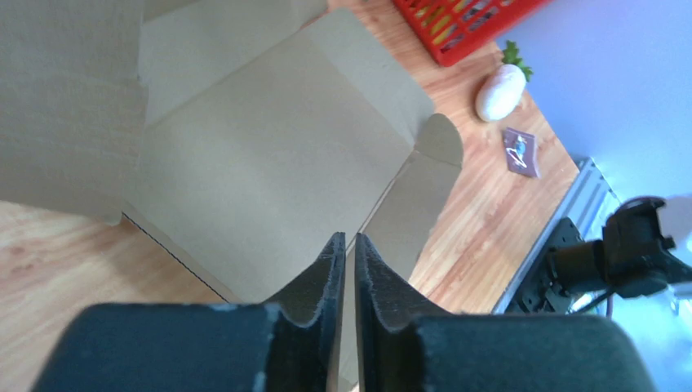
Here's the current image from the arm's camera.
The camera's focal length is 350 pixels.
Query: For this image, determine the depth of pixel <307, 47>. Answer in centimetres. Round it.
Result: 38 cm
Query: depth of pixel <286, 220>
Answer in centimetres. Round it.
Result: 30 cm
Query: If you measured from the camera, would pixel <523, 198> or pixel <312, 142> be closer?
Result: Pixel <312, 142>
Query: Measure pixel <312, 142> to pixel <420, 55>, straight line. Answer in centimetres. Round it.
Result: 24 cm
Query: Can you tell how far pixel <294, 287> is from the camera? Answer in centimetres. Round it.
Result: 9 cm
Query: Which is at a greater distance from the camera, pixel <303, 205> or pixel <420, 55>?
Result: Pixel <420, 55>
